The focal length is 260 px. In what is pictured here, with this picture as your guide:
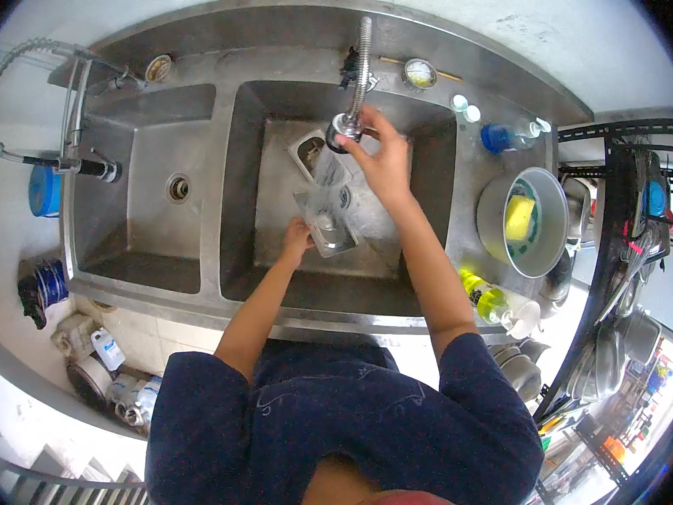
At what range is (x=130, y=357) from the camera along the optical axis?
1472 millimetres

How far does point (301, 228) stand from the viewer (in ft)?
1.88

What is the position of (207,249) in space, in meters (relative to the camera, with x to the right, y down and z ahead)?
(-0.285, -0.008, 0.522)

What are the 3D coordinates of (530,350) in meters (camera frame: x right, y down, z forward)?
(0.827, 0.404, 0.805)

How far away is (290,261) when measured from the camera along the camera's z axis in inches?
20.44

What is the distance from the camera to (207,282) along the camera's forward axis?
53.6cm

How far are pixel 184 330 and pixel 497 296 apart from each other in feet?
5.58

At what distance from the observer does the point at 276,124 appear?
741 mm

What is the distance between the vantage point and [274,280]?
0.47 m

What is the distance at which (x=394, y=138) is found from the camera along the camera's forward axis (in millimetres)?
287

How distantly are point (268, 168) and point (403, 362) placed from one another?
0.71 metres

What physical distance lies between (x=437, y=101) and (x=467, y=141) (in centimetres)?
11.6

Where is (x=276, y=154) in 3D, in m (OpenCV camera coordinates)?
(-0.193, -0.317, 0.781)

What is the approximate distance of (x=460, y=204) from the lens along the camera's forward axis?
1.784 ft

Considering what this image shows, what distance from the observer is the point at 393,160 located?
0.981 ft

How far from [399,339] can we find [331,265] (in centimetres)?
37.6
